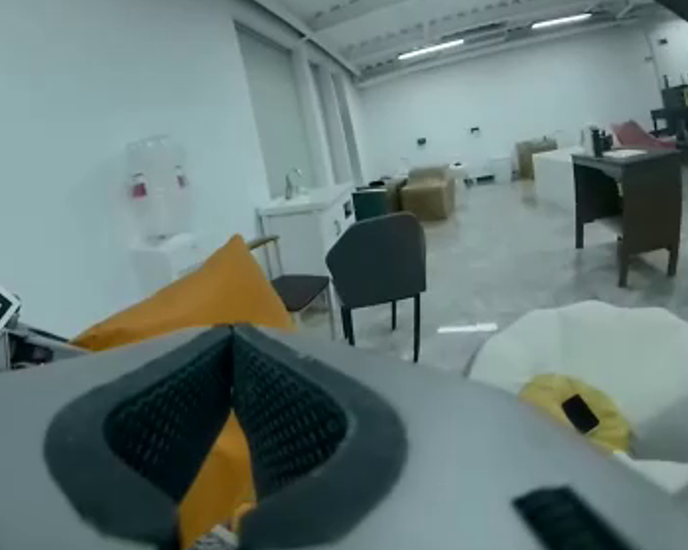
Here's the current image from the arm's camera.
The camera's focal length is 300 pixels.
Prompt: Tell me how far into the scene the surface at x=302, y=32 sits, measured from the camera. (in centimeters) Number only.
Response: 281.3

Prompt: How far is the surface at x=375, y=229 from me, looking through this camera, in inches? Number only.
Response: 47.7

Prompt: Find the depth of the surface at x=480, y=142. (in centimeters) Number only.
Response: 489.0

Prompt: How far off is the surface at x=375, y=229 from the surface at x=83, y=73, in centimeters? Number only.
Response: 142.6

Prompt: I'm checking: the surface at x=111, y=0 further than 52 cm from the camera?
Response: Yes

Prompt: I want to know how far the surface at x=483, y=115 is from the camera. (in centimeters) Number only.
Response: 467.3

